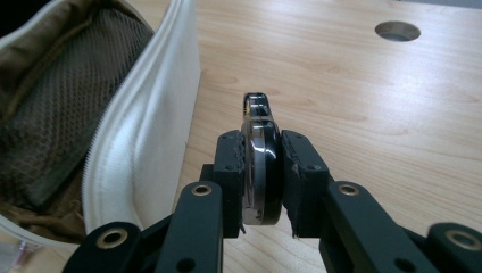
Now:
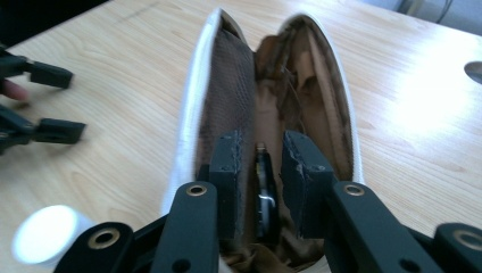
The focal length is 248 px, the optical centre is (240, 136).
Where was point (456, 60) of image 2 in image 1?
[368, 23]
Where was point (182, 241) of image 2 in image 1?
on the gripper
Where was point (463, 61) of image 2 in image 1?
[374, 23]
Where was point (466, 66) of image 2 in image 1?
[378, 27]
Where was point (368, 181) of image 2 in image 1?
hidden
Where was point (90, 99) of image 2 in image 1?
out of view
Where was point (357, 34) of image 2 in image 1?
[274, 14]
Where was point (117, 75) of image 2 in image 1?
hidden
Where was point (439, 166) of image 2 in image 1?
[342, 118]
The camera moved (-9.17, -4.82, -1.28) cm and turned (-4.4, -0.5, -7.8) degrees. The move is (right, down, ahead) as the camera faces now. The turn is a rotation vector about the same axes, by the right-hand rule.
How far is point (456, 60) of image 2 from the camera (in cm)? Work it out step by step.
In image 1: (368, 23)
Lens distortion: small
Corrected for the turn = (368, 23) rotated by (4.4, 0.5, 7.8) degrees = (392, 18)
Disparity in x = 392 − 456 = -64 px
Pixels from centre = 392 − 240 = 152 px
Depth = (focal length × move right − pixels from centre × move ahead) ÷ disparity = (248 × (-9.17) − 152 × (-1.28)) ÷ (-64) = (-2274.16 − (-194.56)) ÷ (-64) = -2079.6 ÷ (-64) = 32.5 cm
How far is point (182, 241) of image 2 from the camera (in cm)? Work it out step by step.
In image 1: it moves with the camera, so can't triangulate
Depth by eye ≈ 5.2 cm
